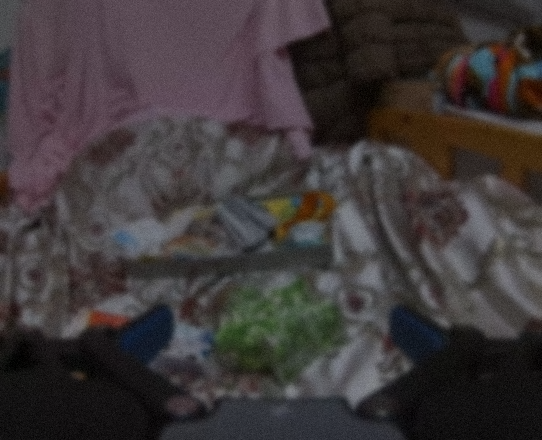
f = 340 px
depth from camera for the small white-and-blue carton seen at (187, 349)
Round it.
36 centimetres.
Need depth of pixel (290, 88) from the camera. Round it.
91 centimetres.
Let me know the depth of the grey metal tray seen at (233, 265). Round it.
52 centimetres.
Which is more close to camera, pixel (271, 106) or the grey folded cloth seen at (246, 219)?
The grey folded cloth seen at (246, 219).
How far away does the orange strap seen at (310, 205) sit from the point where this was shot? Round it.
57 centimetres.
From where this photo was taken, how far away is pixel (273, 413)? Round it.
5 centimetres.
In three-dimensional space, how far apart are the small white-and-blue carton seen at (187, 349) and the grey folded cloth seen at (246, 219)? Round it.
25 centimetres.
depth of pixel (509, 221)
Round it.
35 centimetres.
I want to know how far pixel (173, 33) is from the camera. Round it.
106 centimetres.
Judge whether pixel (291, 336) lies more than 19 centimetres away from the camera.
Yes.
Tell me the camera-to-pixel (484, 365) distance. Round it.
7 centimetres.
